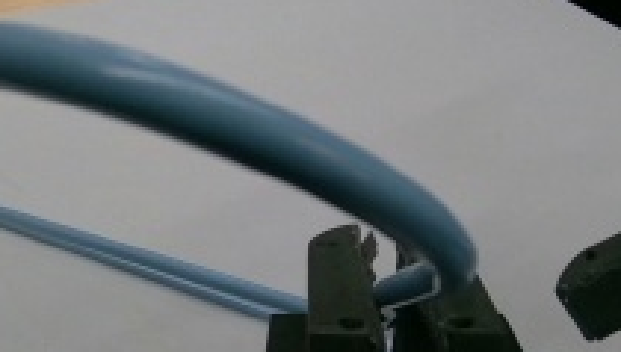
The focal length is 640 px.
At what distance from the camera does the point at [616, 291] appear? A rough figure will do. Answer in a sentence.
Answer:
The depth is 15 cm.
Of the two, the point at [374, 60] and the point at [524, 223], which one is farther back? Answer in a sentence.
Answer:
The point at [374, 60] is the more distant one.
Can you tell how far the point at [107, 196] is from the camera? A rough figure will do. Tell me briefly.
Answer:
Estimated at 26 cm.
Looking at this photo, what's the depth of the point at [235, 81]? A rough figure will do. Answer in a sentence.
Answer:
The camera is 35 cm from the point at [235, 81].
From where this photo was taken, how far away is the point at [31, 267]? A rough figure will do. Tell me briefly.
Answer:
About 23 cm.
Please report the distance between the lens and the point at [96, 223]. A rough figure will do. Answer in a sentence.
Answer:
The depth is 25 cm.
